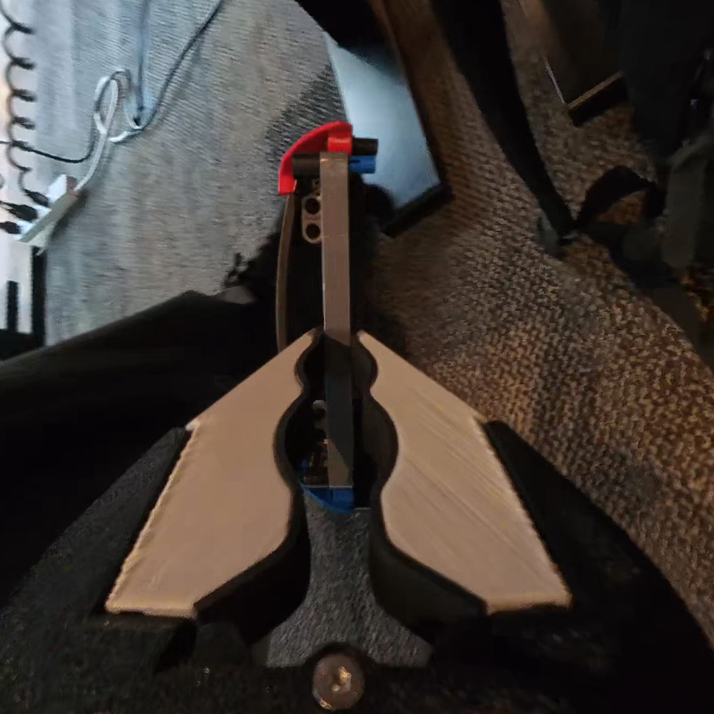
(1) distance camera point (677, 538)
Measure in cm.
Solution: Looks like 31 cm.
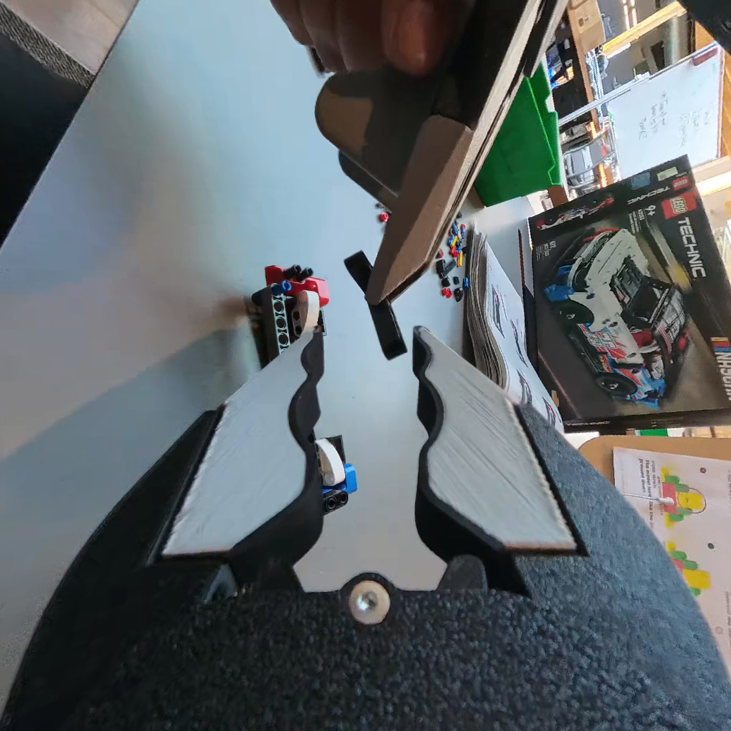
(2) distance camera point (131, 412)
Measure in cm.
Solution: Looks like 14 cm.
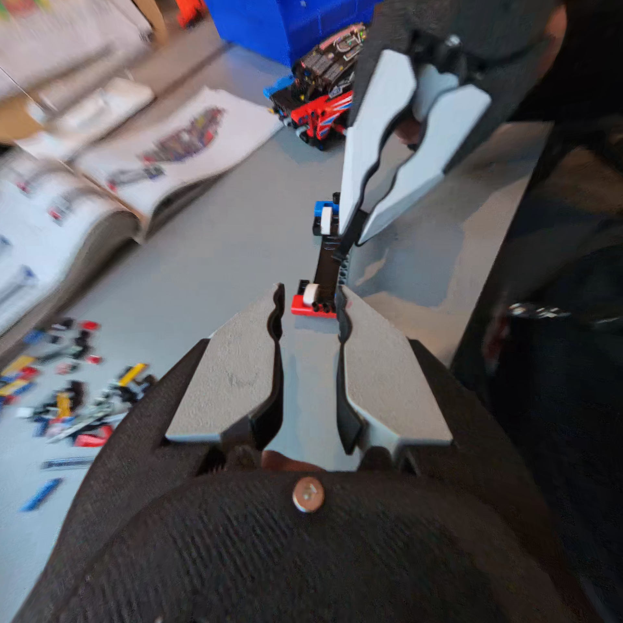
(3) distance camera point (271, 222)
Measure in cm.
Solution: Looks like 28 cm.
